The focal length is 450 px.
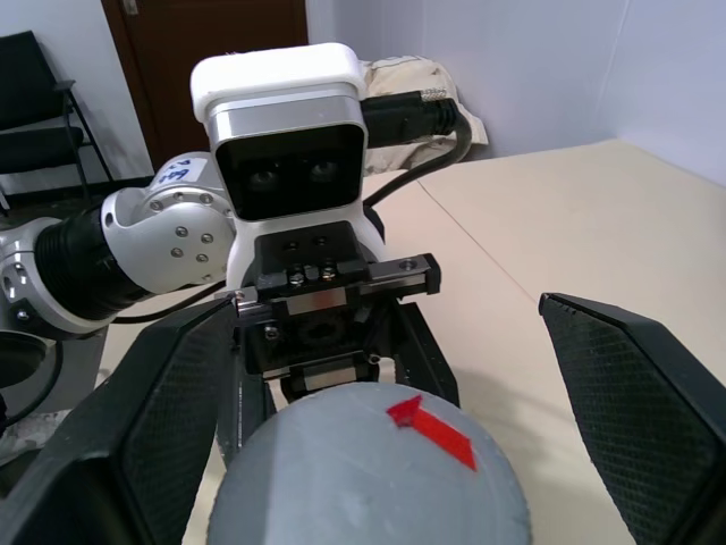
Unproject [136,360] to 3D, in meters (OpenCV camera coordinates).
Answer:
(-0.034, 0.014, 0.068)

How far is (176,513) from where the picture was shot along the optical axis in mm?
66

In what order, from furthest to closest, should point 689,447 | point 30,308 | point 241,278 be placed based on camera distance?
point 30,308, point 241,278, point 689,447

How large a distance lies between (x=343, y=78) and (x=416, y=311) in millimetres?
78

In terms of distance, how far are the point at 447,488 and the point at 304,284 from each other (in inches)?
3.22

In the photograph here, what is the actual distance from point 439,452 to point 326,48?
0.109 meters

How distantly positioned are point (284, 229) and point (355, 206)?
2.6 cm

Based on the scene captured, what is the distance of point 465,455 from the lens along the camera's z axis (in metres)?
0.074

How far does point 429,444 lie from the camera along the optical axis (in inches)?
2.89

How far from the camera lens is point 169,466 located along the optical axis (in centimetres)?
6.4

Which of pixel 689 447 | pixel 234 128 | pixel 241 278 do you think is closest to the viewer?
pixel 689 447

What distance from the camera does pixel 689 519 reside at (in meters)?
0.059

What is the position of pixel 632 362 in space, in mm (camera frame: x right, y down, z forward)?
(43, 15, 71)

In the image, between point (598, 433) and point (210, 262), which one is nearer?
point (598, 433)

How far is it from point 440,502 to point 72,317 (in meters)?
0.238

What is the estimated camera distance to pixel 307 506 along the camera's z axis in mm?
65

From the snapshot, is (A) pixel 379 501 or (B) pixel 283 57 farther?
(B) pixel 283 57

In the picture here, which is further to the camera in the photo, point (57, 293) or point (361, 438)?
point (57, 293)

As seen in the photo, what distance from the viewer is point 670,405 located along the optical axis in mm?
62

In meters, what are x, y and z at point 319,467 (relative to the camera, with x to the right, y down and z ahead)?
(-0.006, 0.031, 0.069)

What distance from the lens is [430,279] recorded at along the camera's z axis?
0.152m

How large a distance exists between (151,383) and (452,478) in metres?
0.047

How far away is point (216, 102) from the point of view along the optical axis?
119 mm
